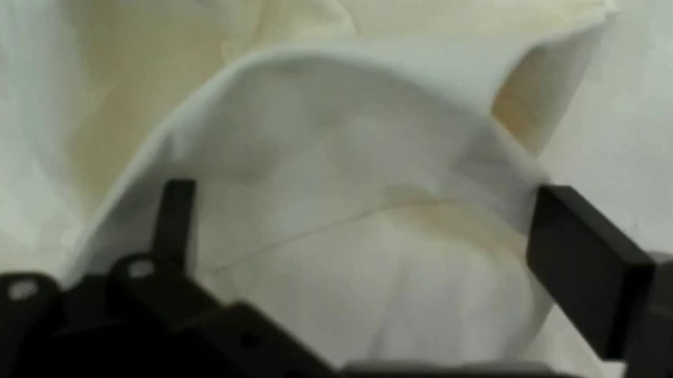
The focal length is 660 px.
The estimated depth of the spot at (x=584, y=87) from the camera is 203 millimeters.
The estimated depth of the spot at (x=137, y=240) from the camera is 167 millimeters.
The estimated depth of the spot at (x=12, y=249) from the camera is 254 millimeters.
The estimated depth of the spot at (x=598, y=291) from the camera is 144 millimeters.
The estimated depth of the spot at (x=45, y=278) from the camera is 107 millimeters.
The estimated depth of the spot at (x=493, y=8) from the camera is 196 millimeters.
